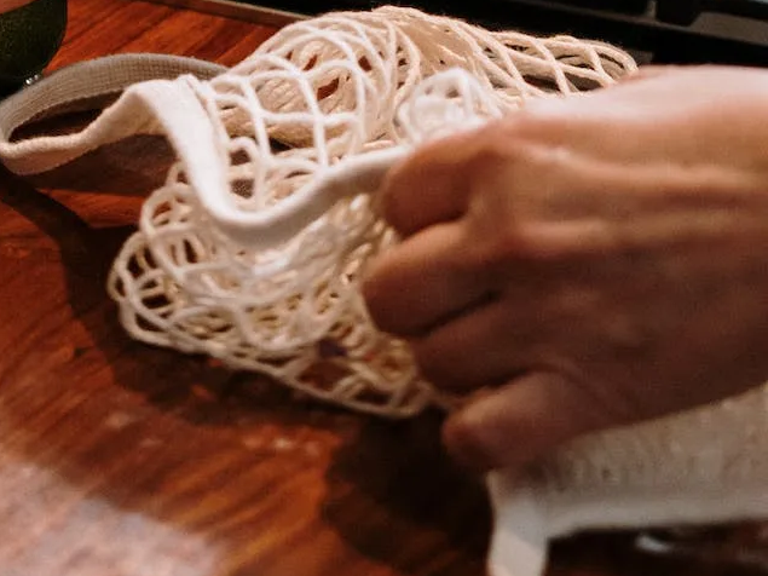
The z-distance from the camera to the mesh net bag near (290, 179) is 109 cm.
